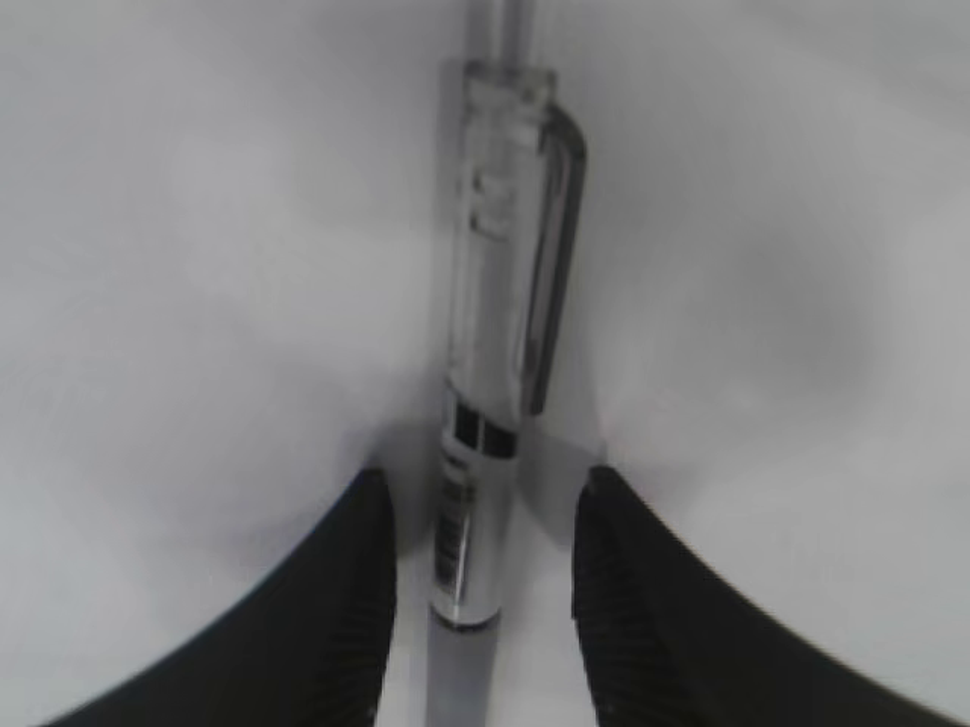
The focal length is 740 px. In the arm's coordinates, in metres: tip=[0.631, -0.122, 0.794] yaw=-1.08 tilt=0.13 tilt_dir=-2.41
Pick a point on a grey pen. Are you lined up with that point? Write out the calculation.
Grey pen: at (523, 147)
Spot straight below the gripper: (480, 490)
Error right in the picture ≈ 0.004 m
Error up in the picture ≈ 0.058 m
Picture right, in the arm's axes = (cos(yaw), sin(yaw)) = (cos(-1.08), sin(-1.08)) = (0.471, -0.882)
Picture up, in the arm's axes = (-sin(yaw), cos(yaw)) = (0.882, 0.471)
Move = error right * picture right + error up * picture up = 0.004 * (0.471, -0.882) + 0.058 * (0.882, 0.471) = (0.053, 0.024) m
Goal = tip + move = (0.631, -0.122) + (0.053, 0.024) = (0.684, -0.098) m
Distance to move = sqrt(0.053^2 + 0.024^2) = 0.058 m
Lined up (within 0.02 m)? 0.058 >= 0.02, so no
